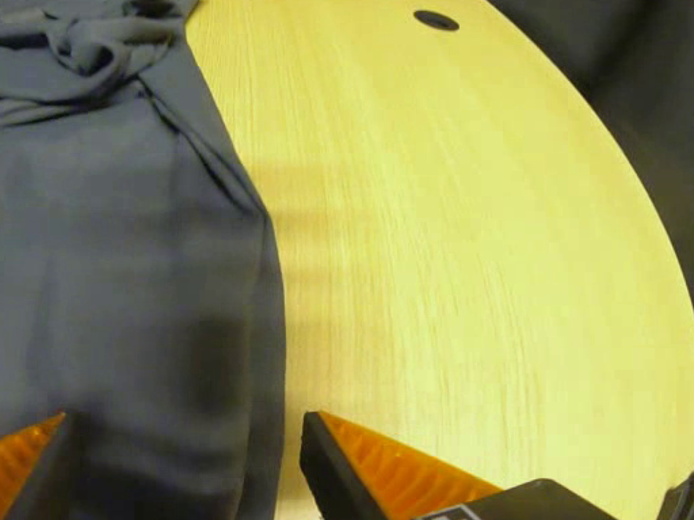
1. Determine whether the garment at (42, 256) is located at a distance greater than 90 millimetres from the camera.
Yes
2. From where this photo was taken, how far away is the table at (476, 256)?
259 millimetres
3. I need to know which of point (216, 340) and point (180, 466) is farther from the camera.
Point (216, 340)
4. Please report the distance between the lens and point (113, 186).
222 millimetres
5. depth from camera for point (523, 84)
391 millimetres
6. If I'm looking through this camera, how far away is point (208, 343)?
188 millimetres
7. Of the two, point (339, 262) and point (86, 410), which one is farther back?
Point (339, 262)
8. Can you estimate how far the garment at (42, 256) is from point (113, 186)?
65 millimetres
